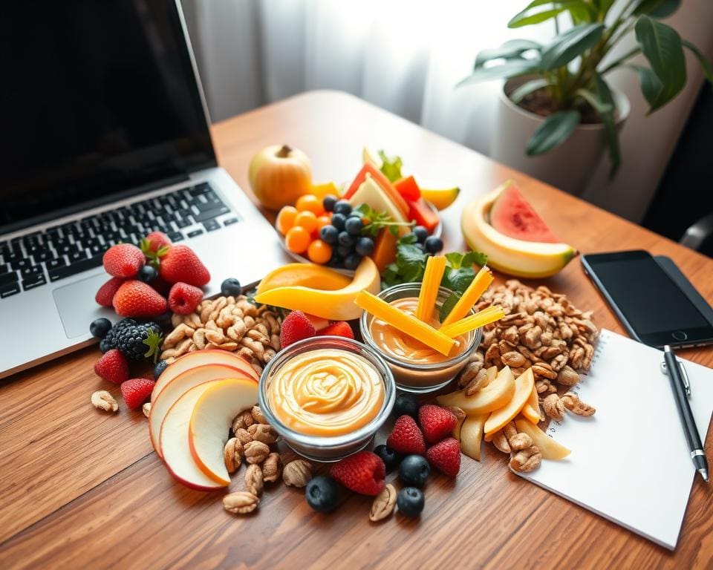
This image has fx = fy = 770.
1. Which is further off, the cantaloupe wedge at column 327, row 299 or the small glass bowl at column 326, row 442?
The cantaloupe wedge.
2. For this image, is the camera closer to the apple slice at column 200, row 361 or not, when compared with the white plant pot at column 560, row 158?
Yes.
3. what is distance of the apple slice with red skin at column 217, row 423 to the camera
54.4 centimeters.
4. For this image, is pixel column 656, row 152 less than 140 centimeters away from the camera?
Yes.
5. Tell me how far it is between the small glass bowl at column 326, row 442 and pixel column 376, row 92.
79.8 centimeters.
